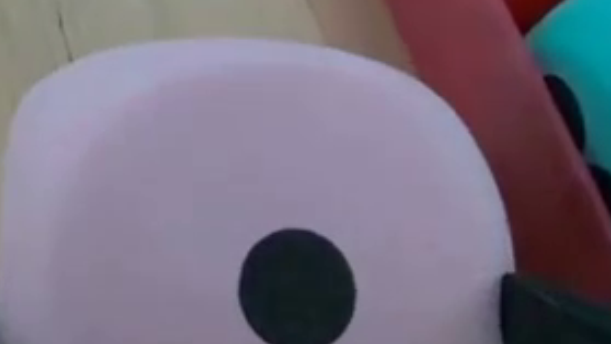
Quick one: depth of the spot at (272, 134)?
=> 10.8 cm.
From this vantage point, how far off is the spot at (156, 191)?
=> I'd estimate 10.0 cm.
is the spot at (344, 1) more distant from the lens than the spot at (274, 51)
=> Yes
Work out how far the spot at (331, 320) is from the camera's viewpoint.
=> Approximately 10.3 cm.
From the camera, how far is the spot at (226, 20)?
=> Roughly 19.7 cm.
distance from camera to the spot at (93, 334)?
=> Looks like 9.3 cm.
